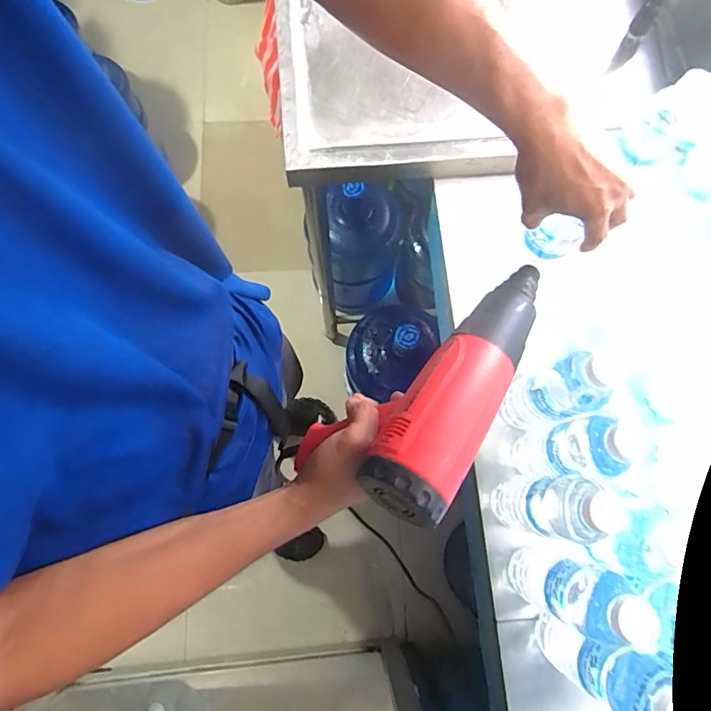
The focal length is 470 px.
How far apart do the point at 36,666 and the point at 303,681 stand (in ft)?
3.983

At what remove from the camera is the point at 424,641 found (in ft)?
4.221

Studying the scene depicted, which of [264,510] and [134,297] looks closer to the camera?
[134,297]

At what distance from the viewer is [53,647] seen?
1.015ft

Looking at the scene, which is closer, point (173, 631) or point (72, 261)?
point (72, 261)

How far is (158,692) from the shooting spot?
131.9 centimetres

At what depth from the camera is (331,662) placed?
1287 mm

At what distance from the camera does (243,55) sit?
1.733 m

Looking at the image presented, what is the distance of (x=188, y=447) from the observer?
1.240 feet

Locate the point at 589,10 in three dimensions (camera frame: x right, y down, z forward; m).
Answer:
(0.406, -0.600, 0.813)

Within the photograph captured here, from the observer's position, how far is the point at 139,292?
30.7 cm

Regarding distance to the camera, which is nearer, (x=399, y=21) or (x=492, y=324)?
(x=399, y=21)

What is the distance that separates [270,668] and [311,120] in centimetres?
135.0

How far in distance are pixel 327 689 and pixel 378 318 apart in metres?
1.013

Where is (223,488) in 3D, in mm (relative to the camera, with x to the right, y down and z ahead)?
(-132, 134, 470)

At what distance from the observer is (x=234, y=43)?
1742mm

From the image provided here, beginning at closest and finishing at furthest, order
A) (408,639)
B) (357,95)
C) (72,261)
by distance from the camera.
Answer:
(72,261) → (357,95) → (408,639)

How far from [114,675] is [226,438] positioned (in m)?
1.295

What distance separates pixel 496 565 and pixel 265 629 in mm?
1037

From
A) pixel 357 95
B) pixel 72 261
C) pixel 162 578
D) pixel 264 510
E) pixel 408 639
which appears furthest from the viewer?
pixel 408 639

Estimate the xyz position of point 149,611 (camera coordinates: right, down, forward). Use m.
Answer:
(-0.148, 0.183, 0.335)

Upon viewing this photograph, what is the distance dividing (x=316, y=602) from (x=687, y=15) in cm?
149.5

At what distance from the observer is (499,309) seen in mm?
411
